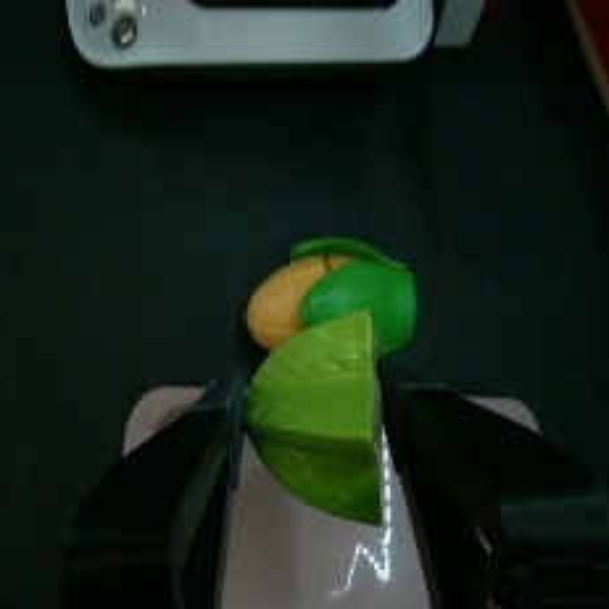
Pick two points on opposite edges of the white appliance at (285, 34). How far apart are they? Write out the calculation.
Actual size ≈ 16.3 cm
Opposite edges: (72, 34), (431, 34)
Size in pixels = 431 - 72 = 359 px
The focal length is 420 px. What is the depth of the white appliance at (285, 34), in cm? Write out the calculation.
Depth = focal length * actual size / size in pixels = 420 * 16.3 / 359 = 19.1 cm
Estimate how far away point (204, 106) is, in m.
0.21
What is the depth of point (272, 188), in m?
0.22
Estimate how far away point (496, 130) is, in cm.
24.2
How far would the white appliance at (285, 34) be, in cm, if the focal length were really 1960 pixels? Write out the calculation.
Depth = focal length * actual size / size in pixels = 1960 * 16.3 / 359 = 89.0 cm
